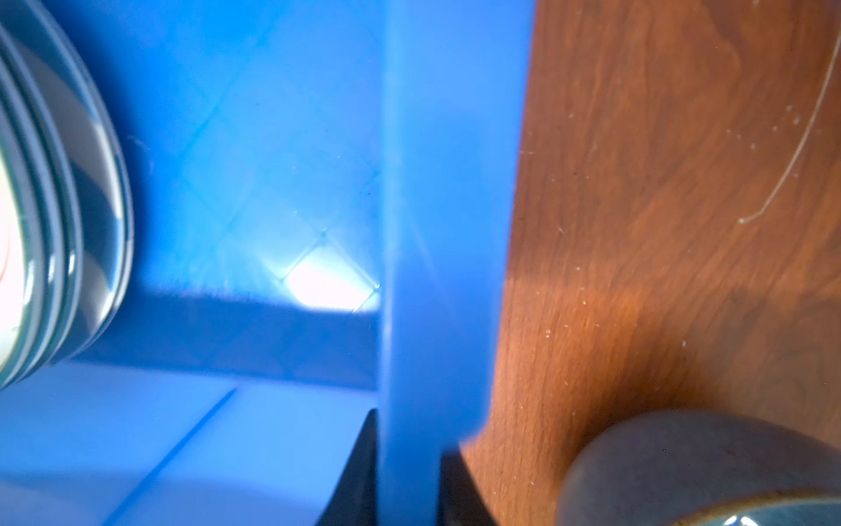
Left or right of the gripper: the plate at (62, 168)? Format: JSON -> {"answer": "left"}
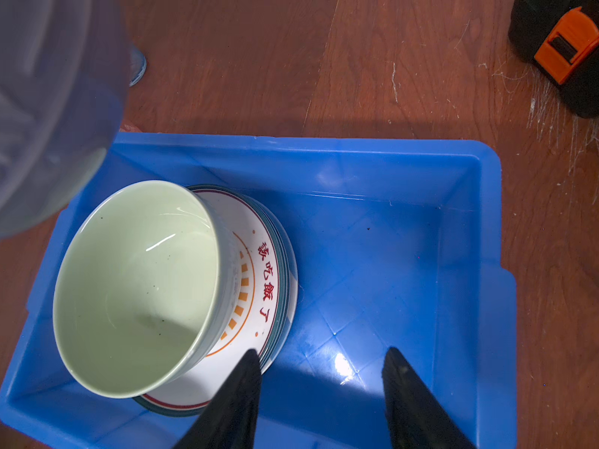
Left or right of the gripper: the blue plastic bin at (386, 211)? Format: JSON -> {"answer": "right"}
